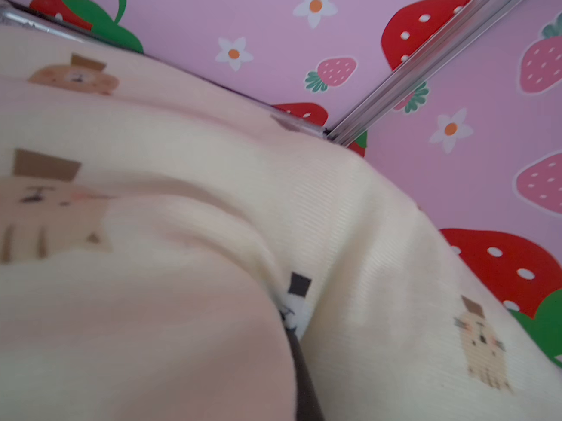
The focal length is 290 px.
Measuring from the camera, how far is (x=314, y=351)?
118 mm

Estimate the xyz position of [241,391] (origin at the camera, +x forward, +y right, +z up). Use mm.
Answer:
(72, -10, -41)

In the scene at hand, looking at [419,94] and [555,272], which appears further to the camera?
[419,94]

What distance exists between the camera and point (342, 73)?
469 mm

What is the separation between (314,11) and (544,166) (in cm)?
34.5

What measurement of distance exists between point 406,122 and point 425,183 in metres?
0.112

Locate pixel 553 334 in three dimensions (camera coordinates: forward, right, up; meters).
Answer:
(0.328, 0.291, -0.123)

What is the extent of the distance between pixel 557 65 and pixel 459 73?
4.55 inches

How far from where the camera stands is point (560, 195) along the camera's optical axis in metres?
0.347

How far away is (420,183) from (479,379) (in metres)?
0.440

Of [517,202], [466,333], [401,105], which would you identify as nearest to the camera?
[466,333]

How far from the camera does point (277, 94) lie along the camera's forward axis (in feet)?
1.676

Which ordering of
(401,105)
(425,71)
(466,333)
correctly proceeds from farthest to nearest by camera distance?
(401,105), (425,71), (466,333)

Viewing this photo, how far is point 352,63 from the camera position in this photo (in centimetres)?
45.4

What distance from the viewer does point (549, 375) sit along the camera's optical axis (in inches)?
4.80

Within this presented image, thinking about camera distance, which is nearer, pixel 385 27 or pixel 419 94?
pixel 385 27

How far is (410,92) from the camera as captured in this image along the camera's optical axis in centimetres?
49.8

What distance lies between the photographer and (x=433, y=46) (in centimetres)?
42.1

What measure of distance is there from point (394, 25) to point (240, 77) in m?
0.247

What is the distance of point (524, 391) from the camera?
0.110 meters

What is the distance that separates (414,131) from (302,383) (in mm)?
521

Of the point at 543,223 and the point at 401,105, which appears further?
the point at 401,105

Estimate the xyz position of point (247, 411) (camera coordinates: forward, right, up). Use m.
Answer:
(0.068, -0.008, -0.042)
